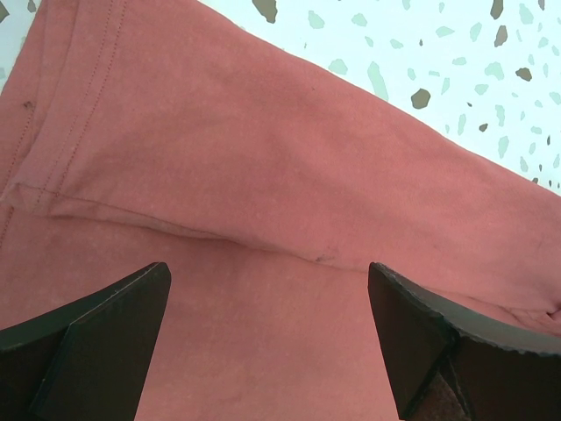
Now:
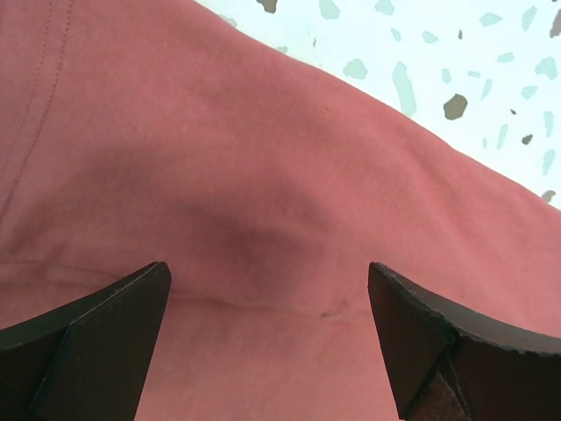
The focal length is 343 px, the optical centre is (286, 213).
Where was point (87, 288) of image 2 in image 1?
[126, 227]
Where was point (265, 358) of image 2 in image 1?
[270, 297]
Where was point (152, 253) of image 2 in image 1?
[178, 200]
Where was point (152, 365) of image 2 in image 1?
[176, 296]
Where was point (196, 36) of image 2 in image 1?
[214, 34]
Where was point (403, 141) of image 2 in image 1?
[378, 120]
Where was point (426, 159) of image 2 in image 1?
[398, 134]
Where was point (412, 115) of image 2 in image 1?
[387, 101]
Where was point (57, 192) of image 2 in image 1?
[107, 148]
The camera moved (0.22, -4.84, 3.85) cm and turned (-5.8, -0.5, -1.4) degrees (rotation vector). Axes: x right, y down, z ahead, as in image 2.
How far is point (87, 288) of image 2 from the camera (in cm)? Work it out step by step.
Same point in image 1: (126, 227)
Lens distortion: small
With the camera's turn undone = (126, 227) rotated by (5.8, 0.5, 1.4) degrees = (130, 188)
Parallax in y = 188 - 288 = -100 px
Pixels from centre = 188 - 213 = -25 px
Depth = (focal length * move down - pixels from centre * move ahead) / parallax = (343 * (-4.84) - (-25) * 3.85) / (-100) = (-1660.12 - (-96.25)) / (-100) = -1563.87 / (-100) = 15.6 cm
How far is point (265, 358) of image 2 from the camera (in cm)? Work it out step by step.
Same point in image 1: (270, 297)
Lens distortion: small
With the camera's turn undone = (270, 297) rotated by (5.8, 0.5, 1.4) degrees = (272, 261)
Parallax in y = 261 - 358 = -97 px
Pixels from centre = 261 - 213 = 48 px
Depth = (focal length * move down - pixels from centre * move ahead) / parallax = (343 * (-4.84) - 48 * 3.85) / (-97) = (-1660.12 - 184.8) / (-97) = -1844.92 / (-97) = 19.0 cm
